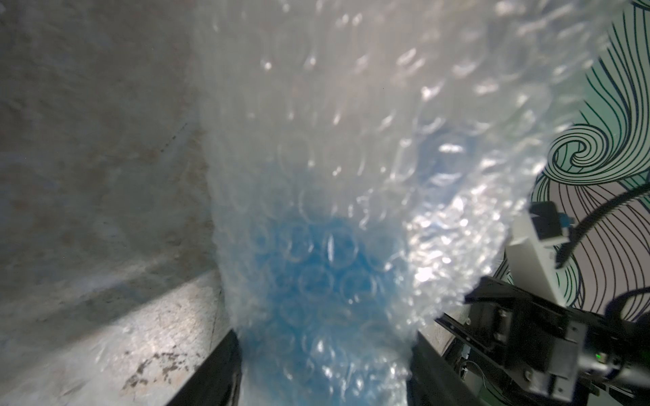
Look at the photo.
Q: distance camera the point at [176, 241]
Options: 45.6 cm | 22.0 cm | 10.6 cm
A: 10.6 cm
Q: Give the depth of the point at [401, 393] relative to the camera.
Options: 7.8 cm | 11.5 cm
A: 7.8 cm
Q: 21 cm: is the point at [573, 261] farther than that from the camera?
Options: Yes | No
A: Yes
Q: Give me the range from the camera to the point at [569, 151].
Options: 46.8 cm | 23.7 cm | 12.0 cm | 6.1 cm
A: 46.8 cm
